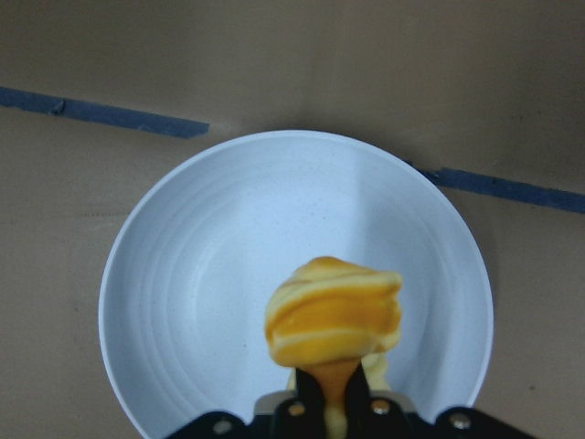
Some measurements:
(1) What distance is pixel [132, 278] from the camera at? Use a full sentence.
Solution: The distance between the lens and pixel [132, 278] is 0.220 metres.
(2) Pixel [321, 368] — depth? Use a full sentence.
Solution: From the lens, pixel [321, 368] is about 0.133 metres away.
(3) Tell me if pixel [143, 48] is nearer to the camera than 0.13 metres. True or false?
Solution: False.
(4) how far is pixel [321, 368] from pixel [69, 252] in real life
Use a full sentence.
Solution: Going straight from pixel [69, 252] to pixel [321, 368] covers 0.175 metres.
